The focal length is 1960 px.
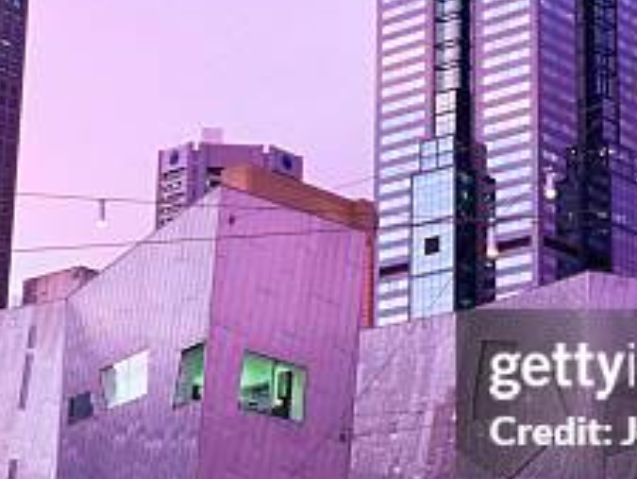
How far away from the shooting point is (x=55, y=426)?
57247 mm

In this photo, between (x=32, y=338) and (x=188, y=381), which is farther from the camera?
(x=32, y=338)

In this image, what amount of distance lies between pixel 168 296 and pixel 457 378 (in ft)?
31.2

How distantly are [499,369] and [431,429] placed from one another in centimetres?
263

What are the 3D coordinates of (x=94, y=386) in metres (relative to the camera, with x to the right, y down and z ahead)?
(-6.34, 4.17, 55.55)

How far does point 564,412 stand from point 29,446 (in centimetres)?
1576

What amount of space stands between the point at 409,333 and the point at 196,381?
31.5 ft

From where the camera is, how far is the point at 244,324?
5100cm

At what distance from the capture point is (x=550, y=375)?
56.1m

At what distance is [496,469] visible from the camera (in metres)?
55.9

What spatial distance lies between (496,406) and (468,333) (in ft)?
7.48

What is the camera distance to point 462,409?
5651cm

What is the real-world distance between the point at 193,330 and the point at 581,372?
11.9m

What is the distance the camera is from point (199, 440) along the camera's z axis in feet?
161

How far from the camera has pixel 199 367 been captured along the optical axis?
50.0 meters

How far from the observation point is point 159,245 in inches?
2100

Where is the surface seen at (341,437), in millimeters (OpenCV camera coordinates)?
(623, 5469, 54169)

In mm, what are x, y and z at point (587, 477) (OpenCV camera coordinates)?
(7477, 6615, 54690)

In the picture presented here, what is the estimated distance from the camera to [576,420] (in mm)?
55319
